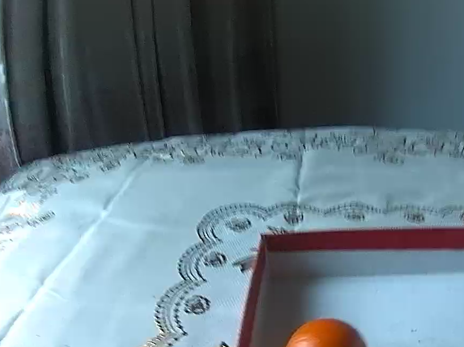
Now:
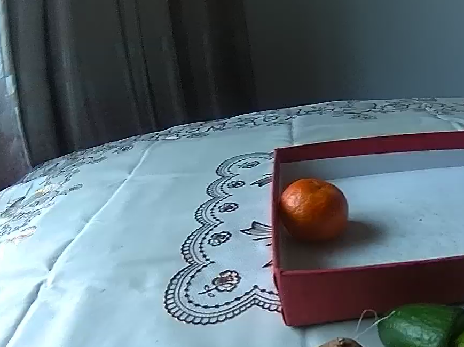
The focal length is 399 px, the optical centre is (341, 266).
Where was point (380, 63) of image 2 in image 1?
[416, 73]
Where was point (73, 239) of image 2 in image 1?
[23, 311]
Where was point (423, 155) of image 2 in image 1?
[455, 257]
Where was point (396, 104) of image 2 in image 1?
[430, 141]
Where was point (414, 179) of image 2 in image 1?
[440, 294]
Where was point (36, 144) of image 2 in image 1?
[25, 141]
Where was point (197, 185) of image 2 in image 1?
[171, 251]
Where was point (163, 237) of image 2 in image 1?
[115, 343]
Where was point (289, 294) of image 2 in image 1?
out of view
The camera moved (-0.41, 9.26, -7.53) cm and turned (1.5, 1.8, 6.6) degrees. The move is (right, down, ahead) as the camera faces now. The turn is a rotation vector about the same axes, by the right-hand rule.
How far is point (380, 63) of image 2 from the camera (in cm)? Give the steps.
Match in image 1: (416, 73)
Lens distortion: too large to triangulate
Depth by eye ≈ 113.1 cm
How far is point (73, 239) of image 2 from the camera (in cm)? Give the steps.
Match in image 1: (23, 311)
Lens distortion: too large to triangulate
Depth by eye ≈ 30.0 cm
